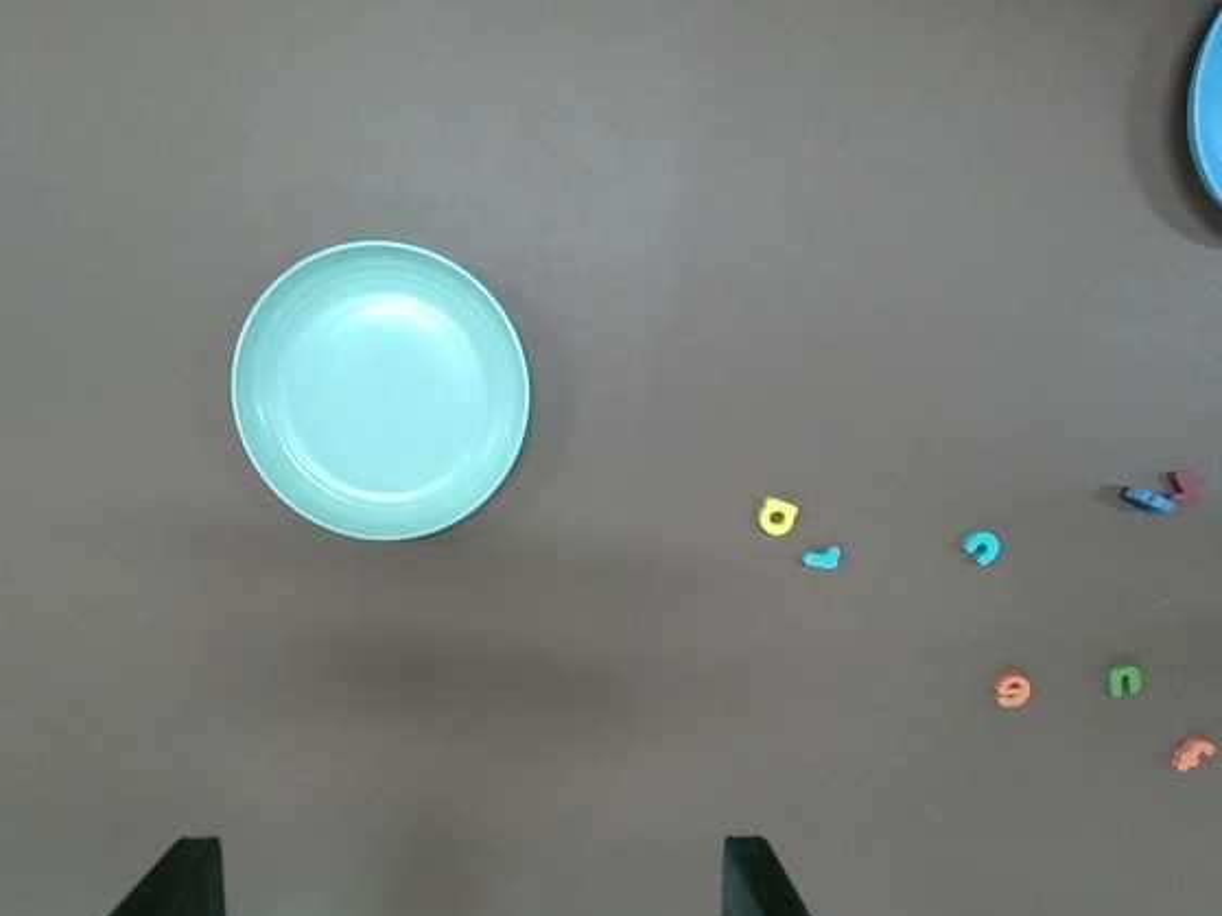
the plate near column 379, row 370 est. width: 19.7 cm
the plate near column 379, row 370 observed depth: 57.8 cm
